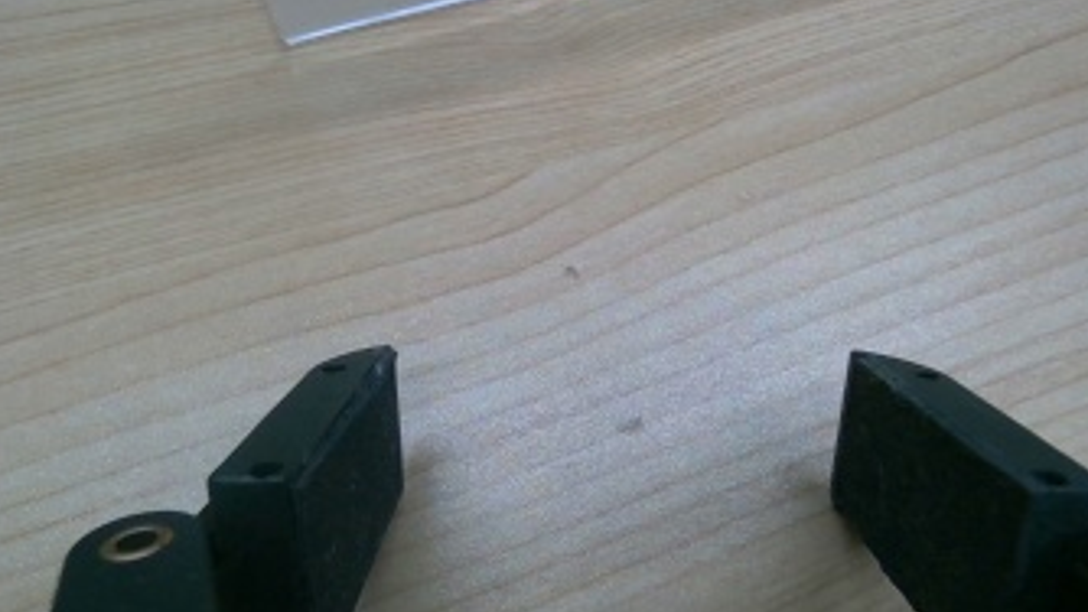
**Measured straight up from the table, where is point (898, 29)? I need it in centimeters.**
0.0

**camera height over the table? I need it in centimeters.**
10.7

